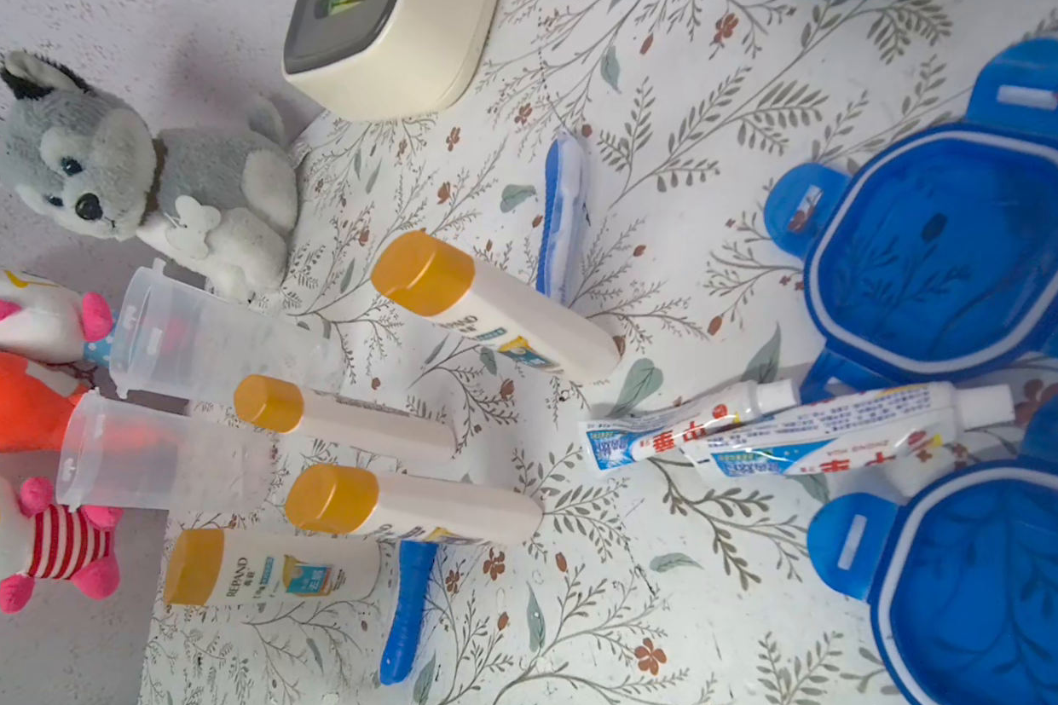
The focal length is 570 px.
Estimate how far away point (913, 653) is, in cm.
18.6
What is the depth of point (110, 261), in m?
0.75
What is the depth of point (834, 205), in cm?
22.6
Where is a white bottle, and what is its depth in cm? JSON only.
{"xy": [448, 286], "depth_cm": 20.9}
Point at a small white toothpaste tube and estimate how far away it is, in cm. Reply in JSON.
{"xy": [623, 439], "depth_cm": 25.6}
